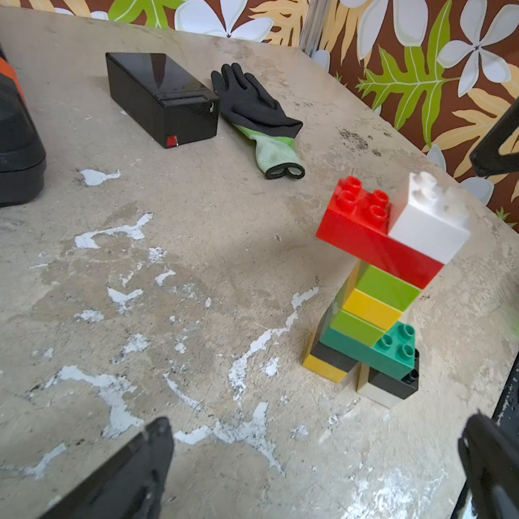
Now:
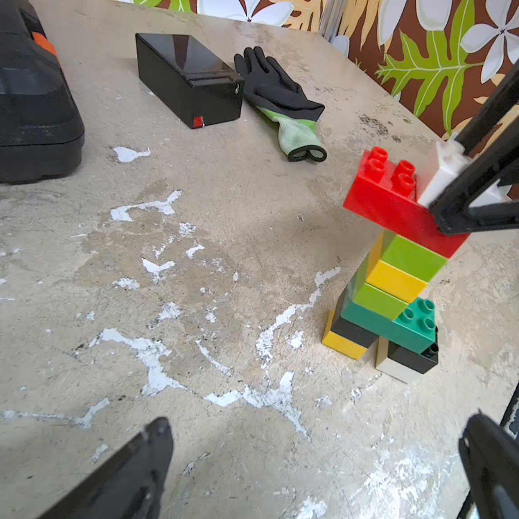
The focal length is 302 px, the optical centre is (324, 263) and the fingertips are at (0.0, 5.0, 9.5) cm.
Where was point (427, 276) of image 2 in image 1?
[402, 306]
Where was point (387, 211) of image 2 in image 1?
[360, 243]
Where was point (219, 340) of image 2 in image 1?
[189, 372]
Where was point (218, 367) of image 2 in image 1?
[187, 401]
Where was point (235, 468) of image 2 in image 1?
[203, 512]
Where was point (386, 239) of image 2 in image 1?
[361, 268]
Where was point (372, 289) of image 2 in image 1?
[349, 316]
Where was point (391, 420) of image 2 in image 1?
[370, 448]
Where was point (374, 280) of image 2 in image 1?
[350, 308]
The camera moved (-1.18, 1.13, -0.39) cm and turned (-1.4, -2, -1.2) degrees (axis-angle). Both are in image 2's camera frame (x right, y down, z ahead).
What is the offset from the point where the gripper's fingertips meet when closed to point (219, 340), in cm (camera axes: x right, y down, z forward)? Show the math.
Same point in image 1: (189, 372)
Lens distortion: small, but non-square pixels can throw off triangulation
Estimated depth: about 21.2 cm
Right of the camera: about -7.4 cm
Down from the camera: about 5.1 cm
Offset = (right, down, depth) - fingertips = (-7.4, 5.1, 21.2) - (0.0, 5.0, 9.5) = (-7.4, 0.1, 11.7) cm
Would the fingertips close on that exact spot? no
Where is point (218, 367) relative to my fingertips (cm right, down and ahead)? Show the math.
Same point in image 1: (187, 401)
Lens distortion: small
Corrected for the turn = (187, 401) rotated by (1.4, 2, 1.2) degrees = (198, 387)
Shift in x = 198 - 218 = -20 px
Pixels from centre = 198 - 324 = -126 px
Depth = (focal length * move right - pixels from centre * move ahead) / shift = (302 * (-1.18) - (-126) * (-0.39)) / (-20) = (-356.36 - 49.14) / (-20) = -405.5 / (-20) = 20.3 cm
Right of the camera: about -7.1 cm
Down from the camera: about 6.5 cm
Offset = (right, down, depth) - fingertips = (-7.1, 6.5, 20.3) - (0.0, 5.0, 9.5) = (-7.1, 1.5, 10.8) cm
Would the fingertips close on that exact spot? no
